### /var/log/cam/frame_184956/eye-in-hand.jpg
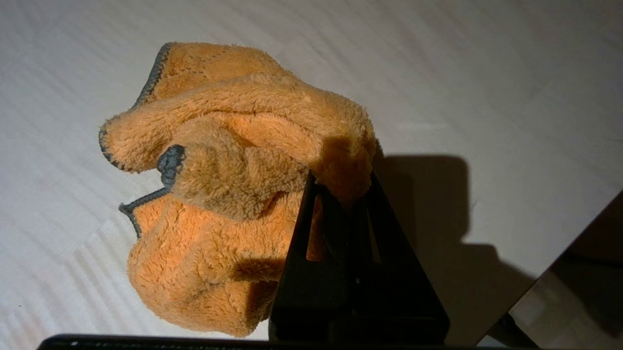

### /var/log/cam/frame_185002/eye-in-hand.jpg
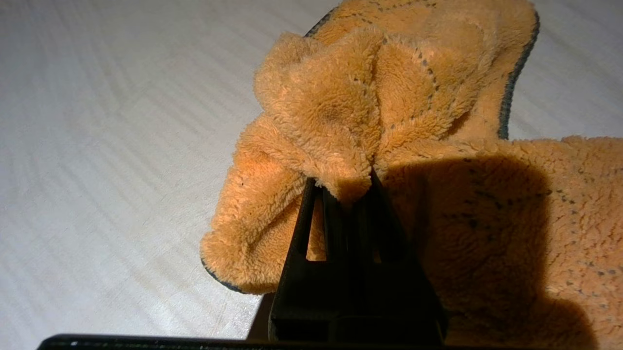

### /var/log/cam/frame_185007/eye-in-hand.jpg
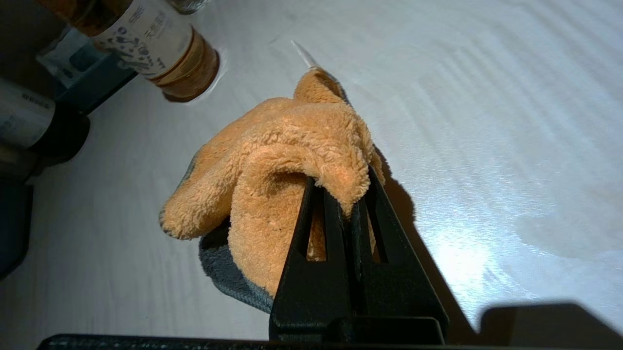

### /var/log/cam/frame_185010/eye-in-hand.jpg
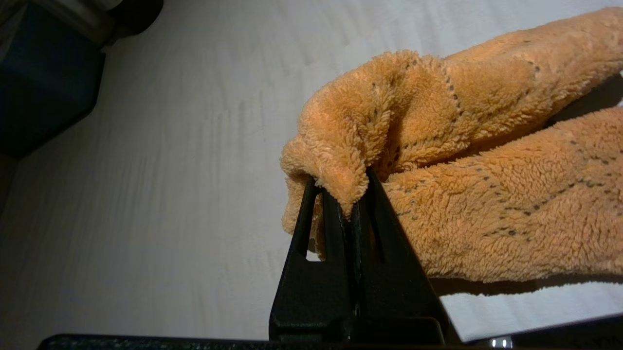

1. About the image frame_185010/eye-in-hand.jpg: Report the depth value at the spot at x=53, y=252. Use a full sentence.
The spot at x=53, y=252 lies at roughly 33.0 cm from the camera.
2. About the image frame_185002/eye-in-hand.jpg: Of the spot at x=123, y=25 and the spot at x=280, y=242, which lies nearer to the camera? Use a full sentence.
Comparing the spot at x=123, y=25 with the spot at x=280, y=242, the nearer to the camera is the spot at x=280, y=242.
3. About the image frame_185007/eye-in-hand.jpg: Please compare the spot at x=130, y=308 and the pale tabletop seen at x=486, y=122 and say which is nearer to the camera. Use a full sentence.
Between the spot at x=130, y=308 and the pale tabletop seen at x=486, y=122, the lens is nearest to the pale tabletop seen at x=486, y=122.
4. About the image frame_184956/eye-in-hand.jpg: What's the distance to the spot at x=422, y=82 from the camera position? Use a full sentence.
The spot at x=422, y=82 has a depth from the camera of 20.3 cm.
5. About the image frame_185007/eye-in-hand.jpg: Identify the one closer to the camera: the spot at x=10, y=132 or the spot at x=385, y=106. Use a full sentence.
The nearer to the camera, of the spot at x=10, y=132 and the spot at x=385, y=106, is the spot at x=385, y=106.
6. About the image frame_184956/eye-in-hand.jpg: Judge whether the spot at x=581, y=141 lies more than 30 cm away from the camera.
No
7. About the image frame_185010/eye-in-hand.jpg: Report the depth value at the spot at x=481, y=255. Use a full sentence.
The distance between the camera and the spot at x=481, y=255 comes out to 11.8 cm.
